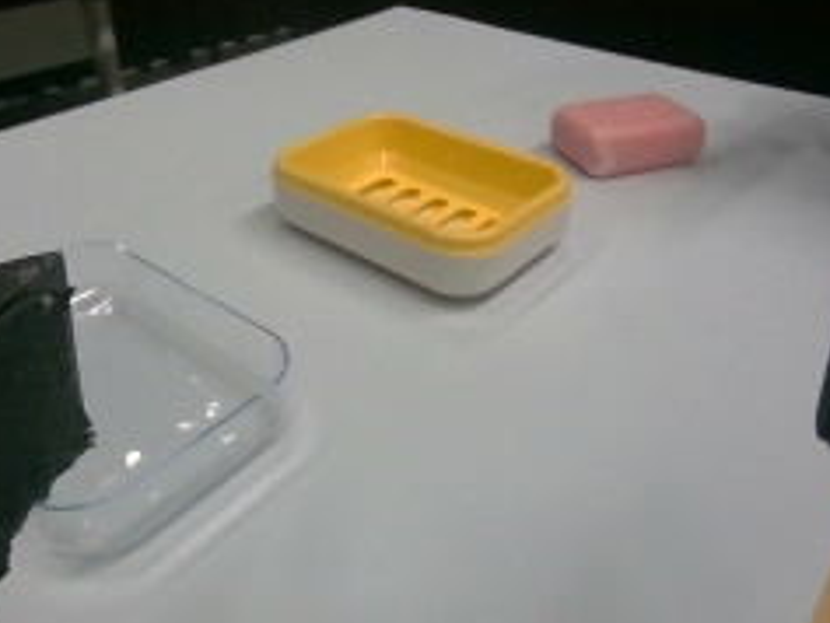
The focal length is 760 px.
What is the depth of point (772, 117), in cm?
51.8
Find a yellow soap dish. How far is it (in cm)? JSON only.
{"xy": [425, 197], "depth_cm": 39.3}
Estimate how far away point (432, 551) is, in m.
0.227
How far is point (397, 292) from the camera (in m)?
0.340
